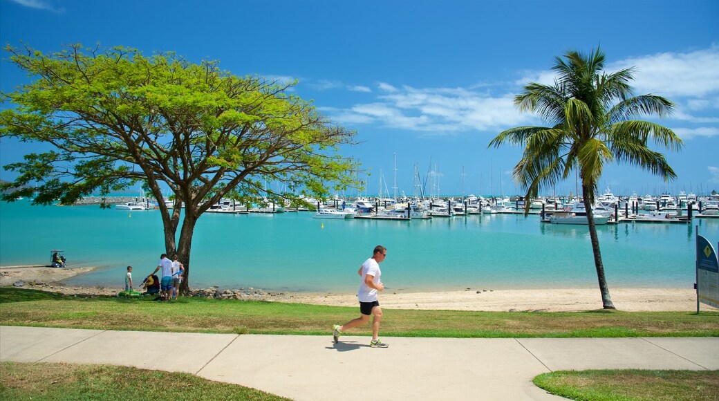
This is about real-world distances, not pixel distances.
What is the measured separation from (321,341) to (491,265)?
30.6 metres

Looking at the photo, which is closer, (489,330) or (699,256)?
(489,330)

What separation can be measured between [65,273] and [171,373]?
1159 inches

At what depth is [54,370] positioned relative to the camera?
21.0 feet

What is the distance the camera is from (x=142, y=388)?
228 inches

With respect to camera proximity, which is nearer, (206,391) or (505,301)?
(206,391)

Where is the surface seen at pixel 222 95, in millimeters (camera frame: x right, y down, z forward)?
(-4276, -3264, 15289)

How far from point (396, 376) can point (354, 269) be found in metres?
27.4

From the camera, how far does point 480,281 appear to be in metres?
29.8

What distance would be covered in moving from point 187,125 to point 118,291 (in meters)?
11.9

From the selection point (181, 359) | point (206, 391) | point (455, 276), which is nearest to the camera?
point (206, 391)

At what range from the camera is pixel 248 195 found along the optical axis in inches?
787

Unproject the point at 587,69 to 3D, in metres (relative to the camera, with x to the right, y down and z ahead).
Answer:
(7.57, -4.34, 16.27)

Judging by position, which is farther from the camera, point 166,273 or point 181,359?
point 166,273

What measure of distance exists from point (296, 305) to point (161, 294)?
14.4 feet

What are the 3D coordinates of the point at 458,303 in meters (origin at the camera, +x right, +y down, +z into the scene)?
(4.18, 4.36, 20.69)

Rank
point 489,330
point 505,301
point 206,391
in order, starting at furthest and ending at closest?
1. point 505,301
2. point 489,330
3. point 206,391

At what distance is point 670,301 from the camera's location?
20156 mm

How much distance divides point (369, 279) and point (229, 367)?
2.41 meters

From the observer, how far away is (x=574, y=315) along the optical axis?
12.7 m

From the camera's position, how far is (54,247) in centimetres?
4672

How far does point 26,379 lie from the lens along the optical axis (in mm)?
6051

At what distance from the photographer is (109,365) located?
6734mm
